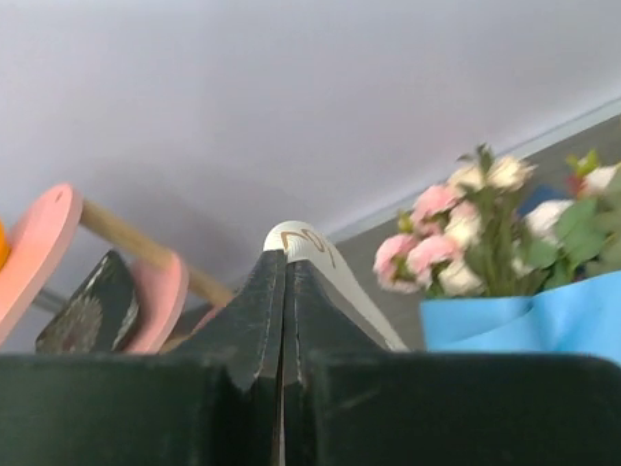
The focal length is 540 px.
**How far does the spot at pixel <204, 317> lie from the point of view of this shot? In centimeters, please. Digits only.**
93.9

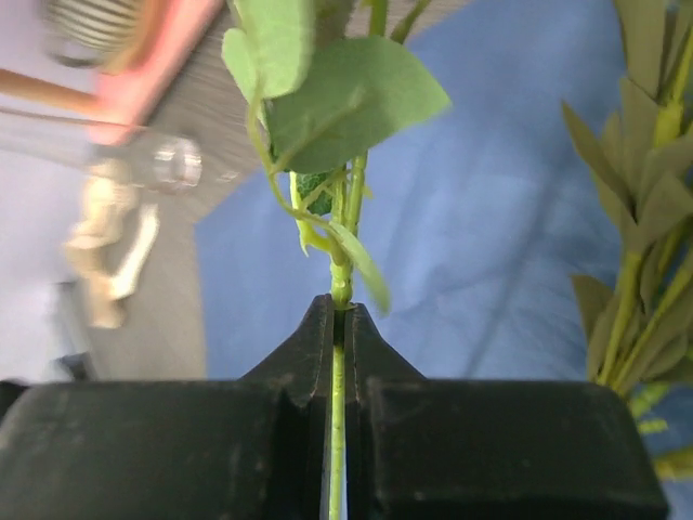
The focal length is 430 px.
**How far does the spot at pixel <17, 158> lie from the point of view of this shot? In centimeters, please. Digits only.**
68.6

